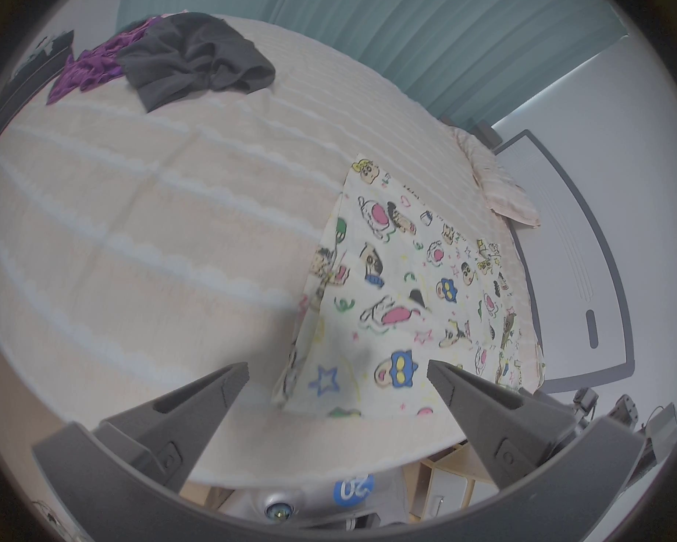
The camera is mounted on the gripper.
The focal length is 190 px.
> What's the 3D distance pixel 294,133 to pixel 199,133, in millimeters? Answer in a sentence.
In the real scene, pixel 294,133 and pixel 199,133 are separated by 127 millimeters, point to point.
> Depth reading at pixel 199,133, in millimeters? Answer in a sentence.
Pixel 199,133 lies at roughly 161 millimeters from the camera.
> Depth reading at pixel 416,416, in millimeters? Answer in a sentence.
Pixel 416,416 is at a depth of 176 millimeters.
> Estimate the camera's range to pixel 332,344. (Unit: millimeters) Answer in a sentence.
By my estimate, pixel 332,344 is 145 millimeters from the camera.
